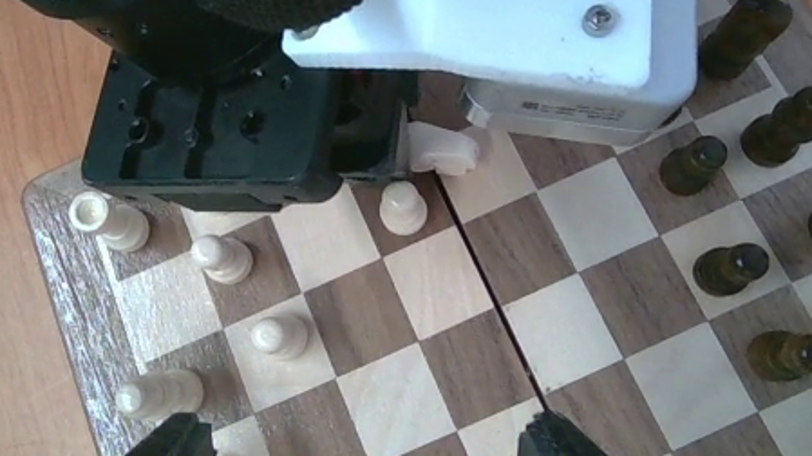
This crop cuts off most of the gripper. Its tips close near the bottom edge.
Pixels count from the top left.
Sideways, where's the board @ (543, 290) compared to the fingertips (centimeters)? No need to be exact. 6cm right.
Tell me the along-axis distance from the gripper's tips to the pawn @ (727, 268). Give it in centimeters. No need to be exact. 11cm.
In order to align with the pawn @ (727, 268), should the arm translate left or right? Right.
